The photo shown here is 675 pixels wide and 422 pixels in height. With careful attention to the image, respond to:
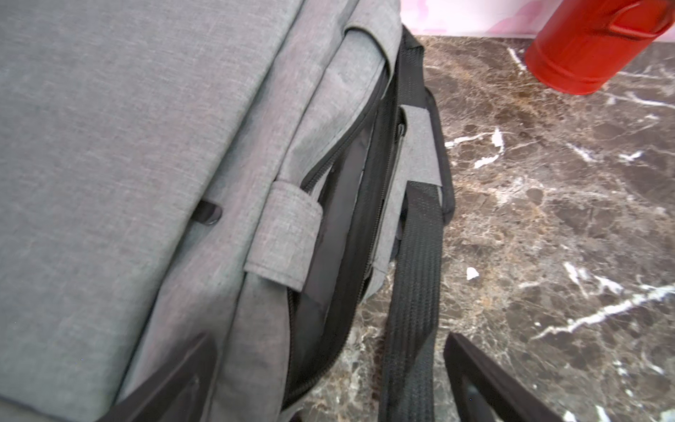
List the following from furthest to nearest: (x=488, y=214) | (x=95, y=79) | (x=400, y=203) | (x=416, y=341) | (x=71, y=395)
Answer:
(x=488, y=214) > (x=400, y=203) > (x=416, y=341) > (x=95, y=79) > (x=71, y=395)

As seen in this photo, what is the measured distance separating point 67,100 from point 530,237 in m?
0.329

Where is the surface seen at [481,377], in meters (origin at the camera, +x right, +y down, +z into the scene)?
(0.044, 0.048, 0.075)

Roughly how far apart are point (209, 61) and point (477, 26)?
0.364 meters

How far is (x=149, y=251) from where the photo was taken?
93mm

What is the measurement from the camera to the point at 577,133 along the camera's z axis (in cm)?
26.3

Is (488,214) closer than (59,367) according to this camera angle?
No

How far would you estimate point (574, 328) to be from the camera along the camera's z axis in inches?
7.48

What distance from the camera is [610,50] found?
24.2 cm

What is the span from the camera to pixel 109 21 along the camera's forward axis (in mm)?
130

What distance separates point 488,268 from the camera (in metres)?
0.204

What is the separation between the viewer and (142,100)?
116mm

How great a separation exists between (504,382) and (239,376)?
91mm

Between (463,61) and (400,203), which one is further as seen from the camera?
(463,61)

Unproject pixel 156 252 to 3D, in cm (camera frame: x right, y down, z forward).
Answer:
(-7.2, 1.5, 9.3)

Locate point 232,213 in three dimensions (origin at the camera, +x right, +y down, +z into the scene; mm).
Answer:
(-46, 1, 103)

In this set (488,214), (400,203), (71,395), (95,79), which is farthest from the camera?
(488,214)

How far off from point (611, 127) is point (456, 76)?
0.557ft

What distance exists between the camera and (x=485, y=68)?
29.6 centimetres

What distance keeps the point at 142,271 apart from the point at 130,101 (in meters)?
0.083

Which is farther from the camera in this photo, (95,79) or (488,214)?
(488,214)

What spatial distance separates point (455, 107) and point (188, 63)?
25.9 cm

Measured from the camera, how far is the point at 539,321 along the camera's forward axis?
19.1 cm
